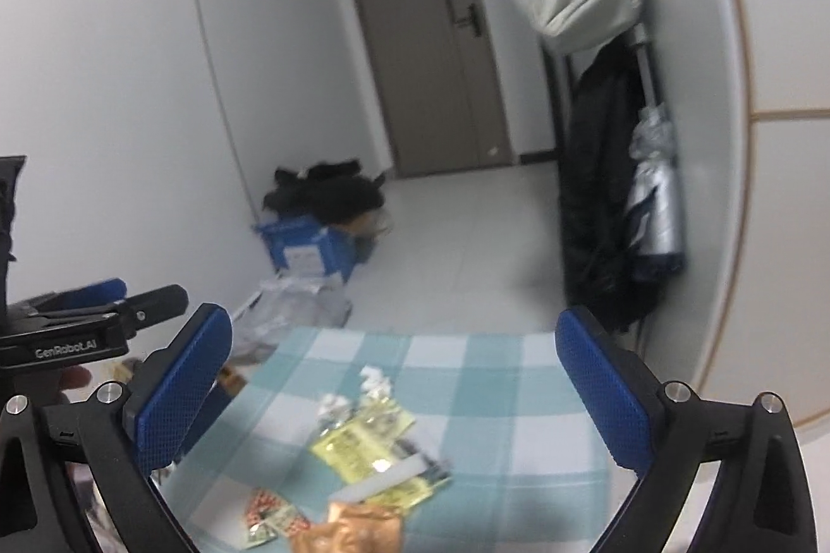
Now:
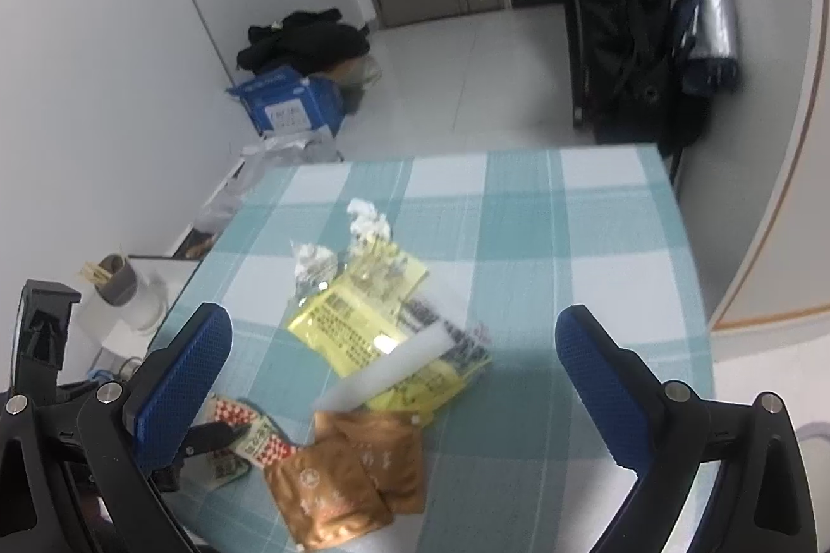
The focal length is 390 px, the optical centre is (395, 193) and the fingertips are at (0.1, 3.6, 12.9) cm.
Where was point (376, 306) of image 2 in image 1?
[376, 440]
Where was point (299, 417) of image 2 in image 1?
[317, 507]
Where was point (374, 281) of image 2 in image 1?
[376, 424]
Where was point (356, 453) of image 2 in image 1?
[356, 529]
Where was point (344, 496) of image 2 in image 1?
out of view
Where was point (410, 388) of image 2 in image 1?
[395, 493]
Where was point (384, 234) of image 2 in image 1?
[386, 392]
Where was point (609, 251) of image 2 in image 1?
[546, 413]
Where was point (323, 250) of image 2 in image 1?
[341, 399]
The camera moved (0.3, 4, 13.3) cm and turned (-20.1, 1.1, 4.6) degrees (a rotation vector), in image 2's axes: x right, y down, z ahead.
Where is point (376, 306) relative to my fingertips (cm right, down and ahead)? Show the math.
Match in image 1: (376, 440)
Lens distortion: too large to triangulate
Depth ≈ 25.4 cm
Right of the camera ≈ -1.3 cm
Down from the camera ≈ 7.5 cm
Offset = (right, down, depth) − fingertips = (-1.3, 7.5, 25.4) − (0.1, 3.6, 12.9) = (-1.4, 3.9, 12.5) cm
Between the fingers? no
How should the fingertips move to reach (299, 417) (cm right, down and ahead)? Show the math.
Match in image 1: (317, 507)
Lens distortion: too large to triangulate
Depth ≈ 21.9 cm
Right of the camera ≈ -6.3 cm
Down from the camera ≈ 14.6 cm
Offset = (right, down, depth) − fingertips = (-6.3, 14.6, 21.9) − (0.1, 3.6, 12.9) = (-6.4, 11.0, 9.0) cm
Between the fingers? no
